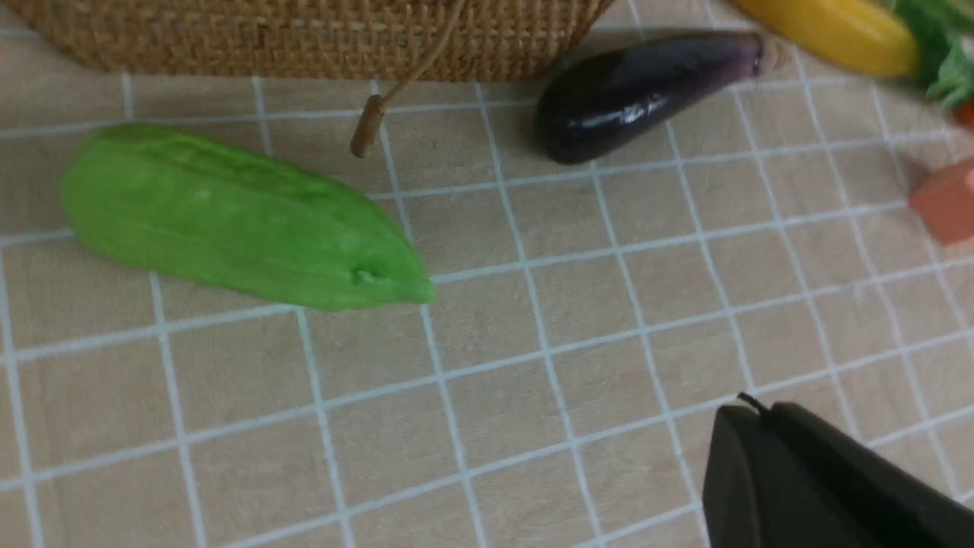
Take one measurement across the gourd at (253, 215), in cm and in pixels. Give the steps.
Real span ≈ 4.8 cm
Edges: (234, 290), (269, 156)
Apparent span = sqrt((269 - 234)^2 + (290 - 156)^2) = 138 px
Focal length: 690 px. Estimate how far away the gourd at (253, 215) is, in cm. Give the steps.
Depth = focal length * real span / apparent span = 690 * 4.8 / 138 = 24.0 cm
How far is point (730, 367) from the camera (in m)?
0.326
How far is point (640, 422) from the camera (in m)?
0.303
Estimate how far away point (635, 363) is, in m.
0.310
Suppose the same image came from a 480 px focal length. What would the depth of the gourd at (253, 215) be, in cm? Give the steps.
Depth = focal length * real span / apparent span = 480 * 4.8 / 138 = 16.7 cm
